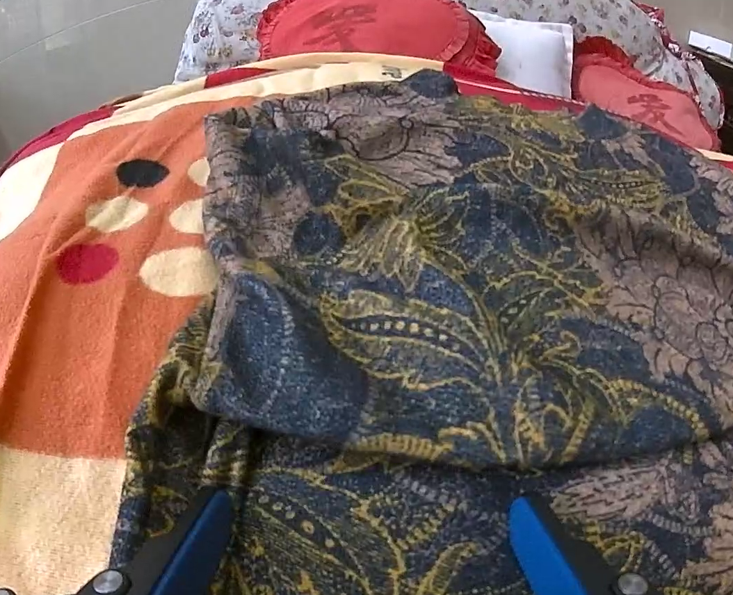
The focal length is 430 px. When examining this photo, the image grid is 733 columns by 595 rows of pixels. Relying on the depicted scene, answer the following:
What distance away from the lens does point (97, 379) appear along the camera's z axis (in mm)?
130

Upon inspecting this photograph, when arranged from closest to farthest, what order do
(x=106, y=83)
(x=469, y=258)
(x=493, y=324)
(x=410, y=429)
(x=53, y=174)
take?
1. (x=410, y=429)
2. (x=493, y=324)
3. (x=469, y=258)
4. (x=53, y=174)
5. (x=106, y=83)

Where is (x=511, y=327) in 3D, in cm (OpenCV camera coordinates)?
(5.3, 1.0, 15.1)

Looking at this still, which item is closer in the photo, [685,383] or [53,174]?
[685,383]

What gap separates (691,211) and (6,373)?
0.372m

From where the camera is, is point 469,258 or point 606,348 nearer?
point 606,348

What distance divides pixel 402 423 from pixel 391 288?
0.176 ft

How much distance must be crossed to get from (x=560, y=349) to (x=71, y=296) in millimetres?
200

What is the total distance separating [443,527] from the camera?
0.101 meters

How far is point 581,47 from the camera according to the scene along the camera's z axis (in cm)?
76.3

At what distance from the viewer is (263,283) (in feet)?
0.497

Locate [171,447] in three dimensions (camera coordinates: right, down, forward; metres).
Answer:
(-0.059, 0.042, 0.112)

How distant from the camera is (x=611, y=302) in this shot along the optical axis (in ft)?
0.547

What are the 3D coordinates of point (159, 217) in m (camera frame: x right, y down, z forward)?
(-0.105, -0.045, 0.199)

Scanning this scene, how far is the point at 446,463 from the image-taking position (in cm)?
11.3

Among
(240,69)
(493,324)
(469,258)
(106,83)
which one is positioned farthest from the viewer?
(106,83)

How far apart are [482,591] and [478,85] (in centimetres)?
41.2

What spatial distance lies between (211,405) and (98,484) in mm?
46

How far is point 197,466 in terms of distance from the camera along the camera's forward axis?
11.2 centimetres

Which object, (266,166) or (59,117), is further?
(59,117)

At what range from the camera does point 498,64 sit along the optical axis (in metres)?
0.672

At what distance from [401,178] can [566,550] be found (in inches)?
7.30

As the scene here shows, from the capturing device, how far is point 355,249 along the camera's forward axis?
0.178m
